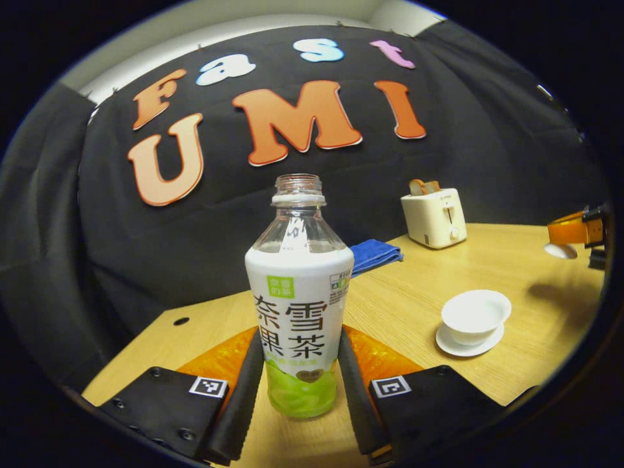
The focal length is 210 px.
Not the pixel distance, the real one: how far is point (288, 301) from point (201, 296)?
Straight line: 595 mm.
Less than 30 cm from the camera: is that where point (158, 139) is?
No.
